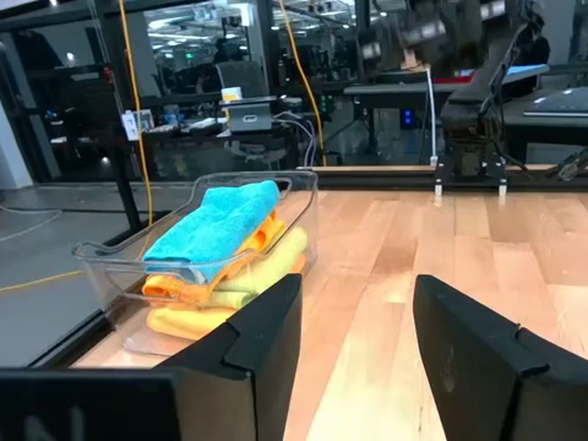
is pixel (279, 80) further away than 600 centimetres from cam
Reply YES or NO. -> NO
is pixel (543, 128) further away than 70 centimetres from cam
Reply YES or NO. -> YES
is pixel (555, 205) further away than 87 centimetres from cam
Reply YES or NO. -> NO
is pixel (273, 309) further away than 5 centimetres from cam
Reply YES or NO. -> YES
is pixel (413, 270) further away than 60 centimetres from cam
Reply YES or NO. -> NO
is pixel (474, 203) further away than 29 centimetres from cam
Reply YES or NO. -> YES
